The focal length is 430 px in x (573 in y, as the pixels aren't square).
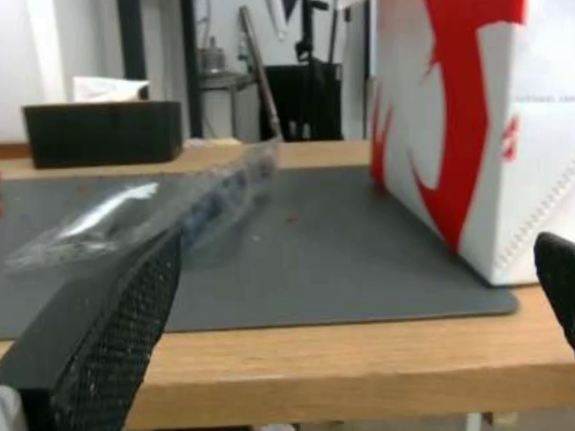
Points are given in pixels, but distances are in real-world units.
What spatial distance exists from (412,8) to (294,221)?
18.5 cm

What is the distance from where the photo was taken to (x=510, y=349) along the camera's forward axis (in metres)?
0.225

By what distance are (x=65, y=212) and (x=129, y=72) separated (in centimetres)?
55.1

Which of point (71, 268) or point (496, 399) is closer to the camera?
point (496, 399)

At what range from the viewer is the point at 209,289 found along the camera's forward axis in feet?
1.018

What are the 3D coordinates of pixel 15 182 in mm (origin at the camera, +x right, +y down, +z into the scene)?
(-394, -36, 648)

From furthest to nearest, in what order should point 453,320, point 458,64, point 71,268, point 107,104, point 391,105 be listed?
point 107,104
point 391,105
point 71,268
point 458,64
point 453,320

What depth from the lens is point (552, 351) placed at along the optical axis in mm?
220

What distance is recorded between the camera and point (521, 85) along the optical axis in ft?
0.833

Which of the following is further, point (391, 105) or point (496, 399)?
point (391, 105)

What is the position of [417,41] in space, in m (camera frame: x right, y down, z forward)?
(0.110, -0.111, 0.353)

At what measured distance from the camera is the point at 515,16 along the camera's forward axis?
0.809ft

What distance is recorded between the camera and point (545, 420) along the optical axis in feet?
4.282

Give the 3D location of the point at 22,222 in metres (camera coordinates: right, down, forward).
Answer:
(-0.281, 0.006, 0.475)

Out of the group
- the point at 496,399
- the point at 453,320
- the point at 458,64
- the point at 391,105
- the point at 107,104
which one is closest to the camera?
the point at 496,399

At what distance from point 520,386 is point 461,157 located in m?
0.137

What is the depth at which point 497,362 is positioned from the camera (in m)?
0.216

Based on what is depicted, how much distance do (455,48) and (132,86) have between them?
1.972 ft

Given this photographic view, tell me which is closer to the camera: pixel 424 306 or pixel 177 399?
pixel 177 399

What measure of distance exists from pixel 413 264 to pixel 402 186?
0.118m

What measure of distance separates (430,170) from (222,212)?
201mm

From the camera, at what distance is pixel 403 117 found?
39.3cm

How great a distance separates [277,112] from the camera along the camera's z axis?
282.2 cm
